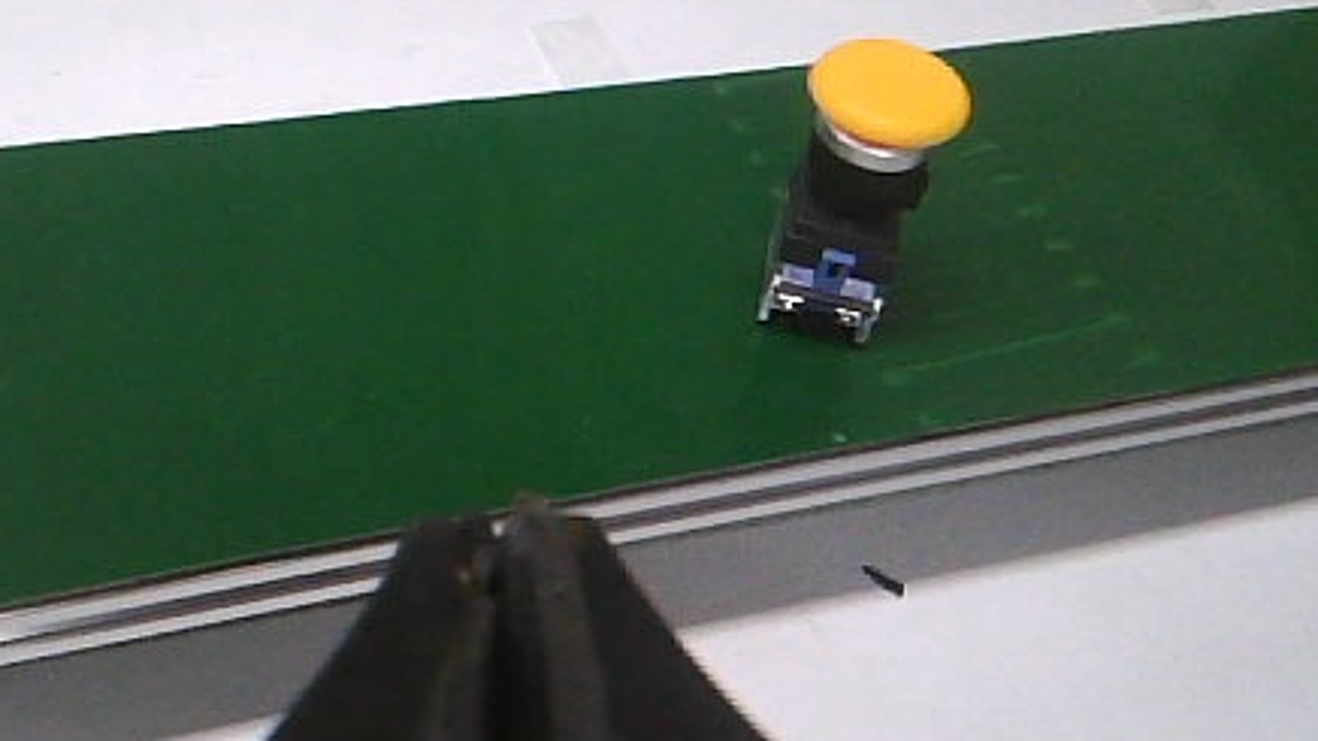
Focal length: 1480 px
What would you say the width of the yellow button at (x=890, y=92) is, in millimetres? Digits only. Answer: 38
